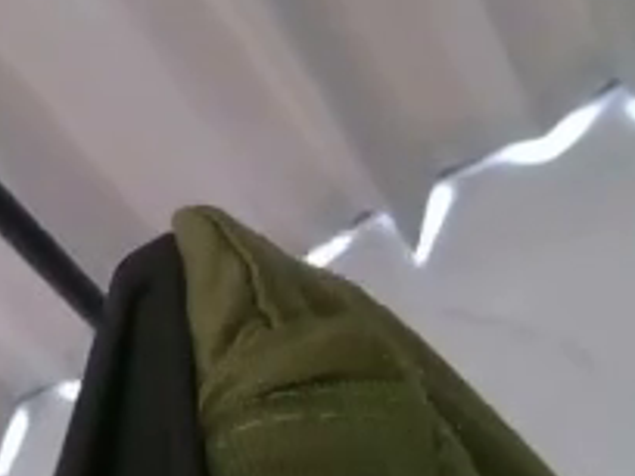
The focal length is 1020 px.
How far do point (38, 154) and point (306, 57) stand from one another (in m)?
0.378

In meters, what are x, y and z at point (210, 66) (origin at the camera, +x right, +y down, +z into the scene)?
(-0.144, -0.225, 1.334)

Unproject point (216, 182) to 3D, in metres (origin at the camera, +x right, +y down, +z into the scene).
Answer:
(-0.150, -0.081, 1.467)

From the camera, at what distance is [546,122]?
1563 millimetres

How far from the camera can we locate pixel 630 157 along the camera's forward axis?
1.524 metres

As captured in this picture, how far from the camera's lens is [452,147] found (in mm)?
1575

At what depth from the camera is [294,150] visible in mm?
1480

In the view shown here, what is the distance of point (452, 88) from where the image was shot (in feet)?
4.899

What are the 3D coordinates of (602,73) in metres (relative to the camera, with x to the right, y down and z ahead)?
(0.389, -0.231, 1.544)

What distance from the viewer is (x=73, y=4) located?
1.206 meters

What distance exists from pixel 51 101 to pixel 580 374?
30.14 inches

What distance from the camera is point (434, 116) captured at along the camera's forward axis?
4.989ft

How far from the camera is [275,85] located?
1.380 metres

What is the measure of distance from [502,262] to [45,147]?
26.16 inches

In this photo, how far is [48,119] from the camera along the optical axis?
1.317m
